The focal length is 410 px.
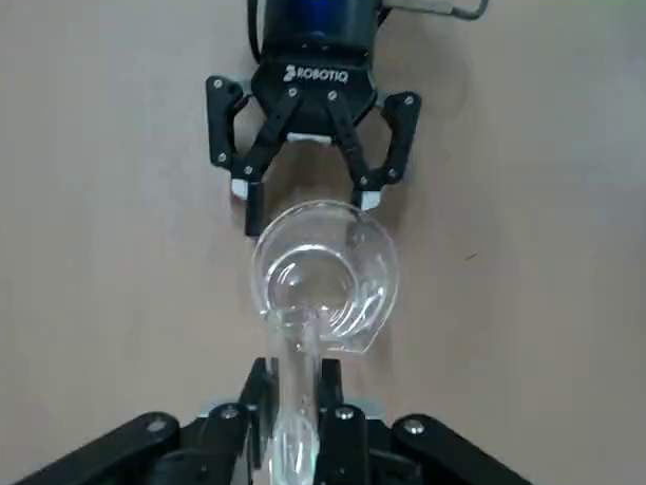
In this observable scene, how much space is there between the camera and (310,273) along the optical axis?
0.259 metres

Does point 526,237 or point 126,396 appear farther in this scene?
point 526,237

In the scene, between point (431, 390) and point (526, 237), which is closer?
point (431, 390)

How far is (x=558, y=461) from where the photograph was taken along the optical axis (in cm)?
29.7

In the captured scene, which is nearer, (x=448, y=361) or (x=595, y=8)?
(x=448, y=361)

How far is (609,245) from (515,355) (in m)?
0.129

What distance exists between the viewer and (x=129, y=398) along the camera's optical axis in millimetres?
274

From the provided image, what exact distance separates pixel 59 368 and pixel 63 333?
0.023 meters

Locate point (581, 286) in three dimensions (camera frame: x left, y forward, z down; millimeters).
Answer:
(-209, 330, 36)

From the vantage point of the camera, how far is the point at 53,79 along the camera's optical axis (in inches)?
12.56

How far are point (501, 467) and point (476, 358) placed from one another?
237mm

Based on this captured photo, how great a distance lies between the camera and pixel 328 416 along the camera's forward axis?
0.351 feet

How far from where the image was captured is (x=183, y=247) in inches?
11.84

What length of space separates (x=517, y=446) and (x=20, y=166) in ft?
1.380

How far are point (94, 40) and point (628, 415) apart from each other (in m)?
0.513

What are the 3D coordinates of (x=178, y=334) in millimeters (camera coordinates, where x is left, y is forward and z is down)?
(102, 287, 65)

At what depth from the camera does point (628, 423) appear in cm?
30.9

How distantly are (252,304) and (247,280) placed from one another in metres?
0.018

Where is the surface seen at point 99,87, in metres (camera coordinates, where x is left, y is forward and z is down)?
(0.177, 0.322, -0.123)

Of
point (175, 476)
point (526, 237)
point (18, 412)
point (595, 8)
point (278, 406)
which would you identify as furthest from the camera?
point (595, 8)

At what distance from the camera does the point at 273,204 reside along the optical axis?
0.315 metres

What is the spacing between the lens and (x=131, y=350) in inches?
11.06

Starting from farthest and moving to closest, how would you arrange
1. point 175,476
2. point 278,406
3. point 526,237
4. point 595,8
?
point 595,8, point 526,237, point 278,406, point 175,476
